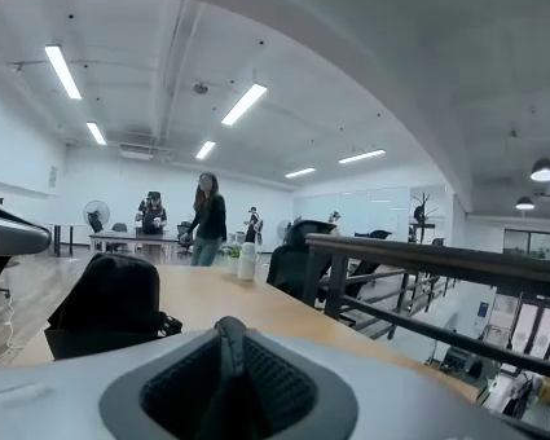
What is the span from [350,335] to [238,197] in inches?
229.12

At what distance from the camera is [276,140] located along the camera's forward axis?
553.7cm

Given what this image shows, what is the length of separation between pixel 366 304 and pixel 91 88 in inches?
191.80

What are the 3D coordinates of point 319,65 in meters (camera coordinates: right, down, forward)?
(0.805, -2.469, 2.753)

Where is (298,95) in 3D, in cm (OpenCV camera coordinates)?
(53.6, -244.8, 357.3)

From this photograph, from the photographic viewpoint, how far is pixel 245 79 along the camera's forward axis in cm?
308.7

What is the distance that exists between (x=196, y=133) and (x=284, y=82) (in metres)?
2.93

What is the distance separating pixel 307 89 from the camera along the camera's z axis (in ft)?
11.15

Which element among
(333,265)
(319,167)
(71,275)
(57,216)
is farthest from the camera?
(319,167)

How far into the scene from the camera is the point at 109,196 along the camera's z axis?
4.20 metres

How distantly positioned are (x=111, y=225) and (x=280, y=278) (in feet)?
18.39

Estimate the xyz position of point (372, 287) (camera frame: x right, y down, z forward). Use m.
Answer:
(2.173, 1.446, 4.085)

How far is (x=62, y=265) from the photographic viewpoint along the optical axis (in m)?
2.33

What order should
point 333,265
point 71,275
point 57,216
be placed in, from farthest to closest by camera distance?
point 57,216 > point 71,275 > point 333,265

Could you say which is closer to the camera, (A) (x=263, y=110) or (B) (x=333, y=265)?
(B) (x=333, y=265)

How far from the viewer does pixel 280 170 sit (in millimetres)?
6606

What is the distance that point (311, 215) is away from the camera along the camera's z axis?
657.4 cm

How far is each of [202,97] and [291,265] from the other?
3940mm

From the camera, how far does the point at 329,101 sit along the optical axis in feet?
12.26

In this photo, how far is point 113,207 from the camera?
14.033 feet

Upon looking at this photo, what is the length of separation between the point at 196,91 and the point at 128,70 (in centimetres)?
144.5

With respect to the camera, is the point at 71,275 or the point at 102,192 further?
the point at 102,192

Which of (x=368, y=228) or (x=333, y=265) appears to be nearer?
(x=333, y=265)
